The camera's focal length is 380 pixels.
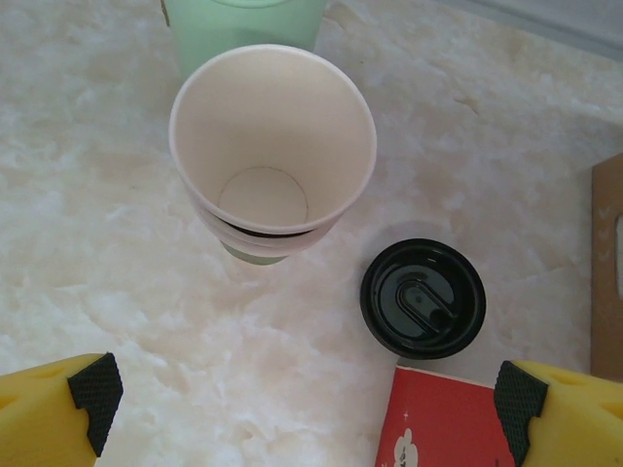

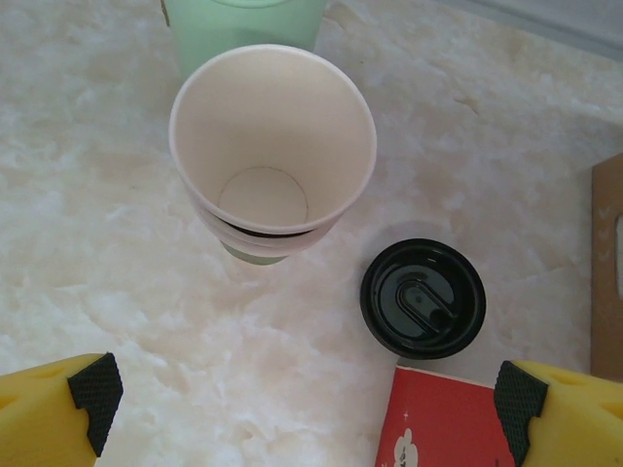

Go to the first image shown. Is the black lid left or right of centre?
right
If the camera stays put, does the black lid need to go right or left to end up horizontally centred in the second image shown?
left
